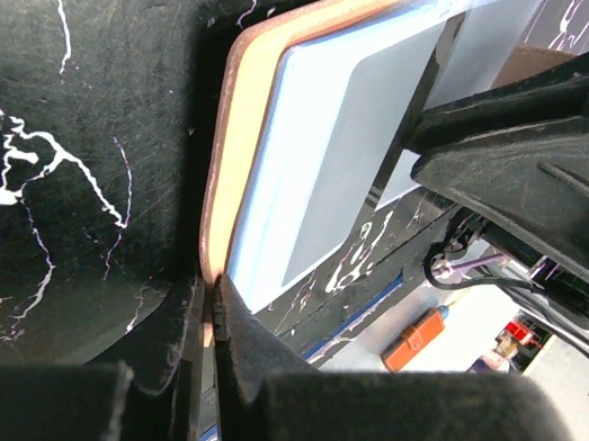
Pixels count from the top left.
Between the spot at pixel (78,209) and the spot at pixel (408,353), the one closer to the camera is the spot at pixel (78,209).
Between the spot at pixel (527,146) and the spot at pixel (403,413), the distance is 5.5 inches.
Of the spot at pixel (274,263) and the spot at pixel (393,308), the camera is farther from the spot at pixel (393,308).
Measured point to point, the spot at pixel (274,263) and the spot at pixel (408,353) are 25.0 inches apart.
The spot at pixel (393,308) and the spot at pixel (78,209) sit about 17.6 inches from each other.
